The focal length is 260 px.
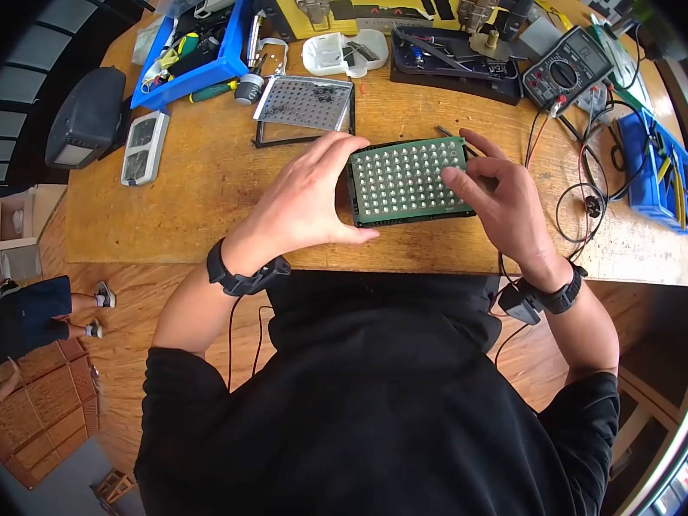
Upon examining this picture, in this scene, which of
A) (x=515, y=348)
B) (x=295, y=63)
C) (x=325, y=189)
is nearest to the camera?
(x=325, y=189)

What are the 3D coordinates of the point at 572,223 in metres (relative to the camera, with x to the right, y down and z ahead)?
(0.351, -0.061, 0.290)

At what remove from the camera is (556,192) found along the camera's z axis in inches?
11.44

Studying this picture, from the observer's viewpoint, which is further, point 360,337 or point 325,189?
point 360,337

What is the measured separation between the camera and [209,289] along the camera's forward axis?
26.6 cm

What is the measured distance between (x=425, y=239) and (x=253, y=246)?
0.210 meters

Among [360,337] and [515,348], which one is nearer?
[360,337]

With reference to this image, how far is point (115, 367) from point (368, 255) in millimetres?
3161

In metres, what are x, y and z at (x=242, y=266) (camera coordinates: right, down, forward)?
(-0.105, 0.008, 0.261)

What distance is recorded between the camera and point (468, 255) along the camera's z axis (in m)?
0.322

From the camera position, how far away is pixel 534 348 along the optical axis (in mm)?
1125

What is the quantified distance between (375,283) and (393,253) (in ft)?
0.540

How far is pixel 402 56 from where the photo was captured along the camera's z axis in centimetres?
26.9

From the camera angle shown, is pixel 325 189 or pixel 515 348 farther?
pixel 515 348

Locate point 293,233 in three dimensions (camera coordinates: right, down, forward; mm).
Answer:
(-49, -24, 252)

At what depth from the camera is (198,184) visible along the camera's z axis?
367 millimetres

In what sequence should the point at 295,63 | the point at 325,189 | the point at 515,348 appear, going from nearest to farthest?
the point at 325,189, the point at 295,63, the point at 515,348

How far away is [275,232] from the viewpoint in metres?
0.249

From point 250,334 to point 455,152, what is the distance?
4.284ft

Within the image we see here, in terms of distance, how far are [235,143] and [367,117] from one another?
19.7 cm

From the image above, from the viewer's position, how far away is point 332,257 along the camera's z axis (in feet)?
1.144

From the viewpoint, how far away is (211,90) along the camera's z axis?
0.330 metres

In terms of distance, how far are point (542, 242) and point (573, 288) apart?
0.067 m
